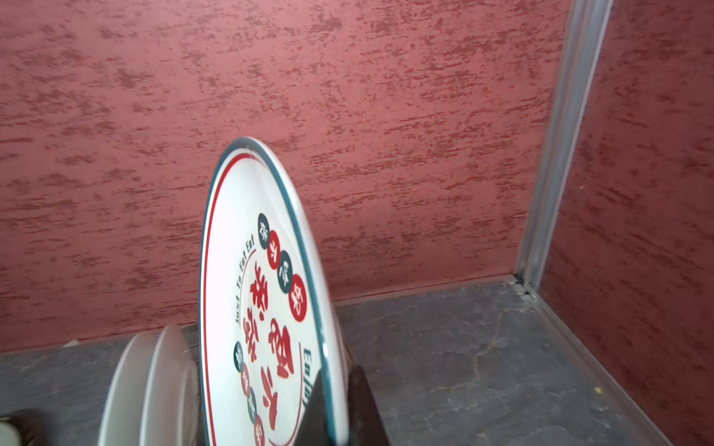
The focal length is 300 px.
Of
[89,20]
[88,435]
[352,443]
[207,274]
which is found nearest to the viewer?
[352,443]

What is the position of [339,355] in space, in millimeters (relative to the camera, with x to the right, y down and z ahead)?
(-4, 30, 73)

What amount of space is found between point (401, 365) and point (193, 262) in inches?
16.23

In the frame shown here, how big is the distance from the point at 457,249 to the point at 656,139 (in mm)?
318

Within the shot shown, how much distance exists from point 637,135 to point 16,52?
2.670 ft

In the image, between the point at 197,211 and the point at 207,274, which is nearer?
the point at 207,274

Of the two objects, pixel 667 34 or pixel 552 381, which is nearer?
pixel 667 34

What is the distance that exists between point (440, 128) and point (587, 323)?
0.404m

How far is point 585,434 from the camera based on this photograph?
40.2 centimetres

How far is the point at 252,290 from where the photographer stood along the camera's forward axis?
0.166 meters

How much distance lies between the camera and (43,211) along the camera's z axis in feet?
1.499

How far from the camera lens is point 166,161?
0.444 meters

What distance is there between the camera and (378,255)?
0.596 metres

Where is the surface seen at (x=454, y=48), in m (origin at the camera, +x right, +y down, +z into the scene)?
(0.139, -0.237, 0.436)

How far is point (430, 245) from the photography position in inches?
23.80

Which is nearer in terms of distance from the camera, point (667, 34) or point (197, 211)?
point (667, 34)

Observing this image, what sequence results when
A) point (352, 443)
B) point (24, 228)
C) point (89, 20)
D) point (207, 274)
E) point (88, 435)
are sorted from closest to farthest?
point (352, 443) < point (207, 274) < point (89, 20) < point (88, 435) < point (24, 228)

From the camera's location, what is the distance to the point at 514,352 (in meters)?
0.499

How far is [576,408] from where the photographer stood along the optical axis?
42.7cm

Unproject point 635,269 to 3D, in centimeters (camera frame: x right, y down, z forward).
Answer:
(38.5, 6.0, 44.5)

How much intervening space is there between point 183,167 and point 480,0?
49.0cm

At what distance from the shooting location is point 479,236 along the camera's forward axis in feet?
2.012

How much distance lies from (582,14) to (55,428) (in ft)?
3.206
